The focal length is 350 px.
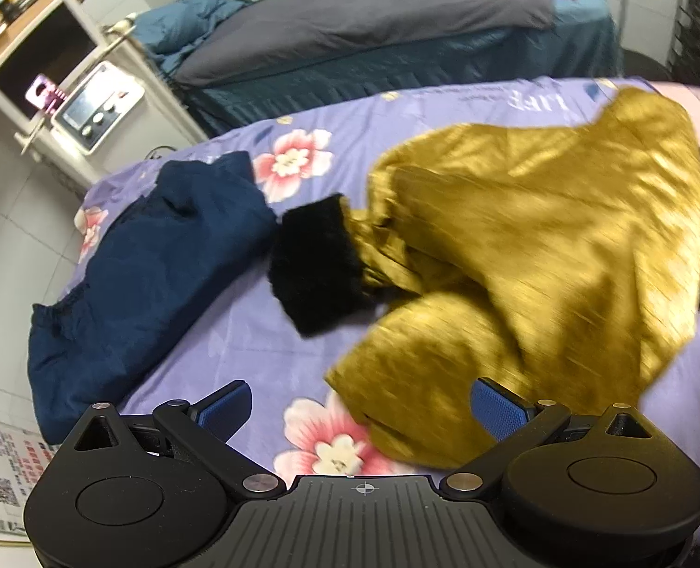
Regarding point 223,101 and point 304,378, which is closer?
point 304,378

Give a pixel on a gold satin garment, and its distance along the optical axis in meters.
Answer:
(534,242), 0.208 meters

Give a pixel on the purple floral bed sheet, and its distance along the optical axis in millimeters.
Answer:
(238, 345), 440 millimeters

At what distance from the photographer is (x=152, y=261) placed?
1.546 ft

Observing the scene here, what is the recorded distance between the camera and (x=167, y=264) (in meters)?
0.46

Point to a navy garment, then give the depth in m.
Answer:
[153, 280], 0.457 m

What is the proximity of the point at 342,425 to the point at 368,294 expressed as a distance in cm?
13.8

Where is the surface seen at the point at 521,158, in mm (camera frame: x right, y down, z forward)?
(229, -172, 407)

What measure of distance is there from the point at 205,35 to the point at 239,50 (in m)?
0.50

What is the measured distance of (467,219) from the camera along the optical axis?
24.5 centimetres

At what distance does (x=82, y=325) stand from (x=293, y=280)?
1.366ft

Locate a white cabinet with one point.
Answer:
(65, 90)

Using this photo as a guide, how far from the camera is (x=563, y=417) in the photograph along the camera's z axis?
3.19 inches

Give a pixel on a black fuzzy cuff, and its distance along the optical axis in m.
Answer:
(313, 266), 0.372 m

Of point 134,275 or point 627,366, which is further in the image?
point 134,275

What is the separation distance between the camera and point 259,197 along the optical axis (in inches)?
17.57

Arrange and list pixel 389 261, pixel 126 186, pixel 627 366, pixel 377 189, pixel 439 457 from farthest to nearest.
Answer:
pixel 126 186, pixel 377 189, pixel 389 261, pixel 439 457, pixel 627 366

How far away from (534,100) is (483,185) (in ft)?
1.28

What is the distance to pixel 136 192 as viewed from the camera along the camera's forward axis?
714 millimetres

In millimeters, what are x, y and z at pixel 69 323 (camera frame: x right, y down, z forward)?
(-514, 64, 482)

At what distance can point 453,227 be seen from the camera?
252 millimetres

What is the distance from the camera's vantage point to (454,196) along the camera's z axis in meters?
0.26
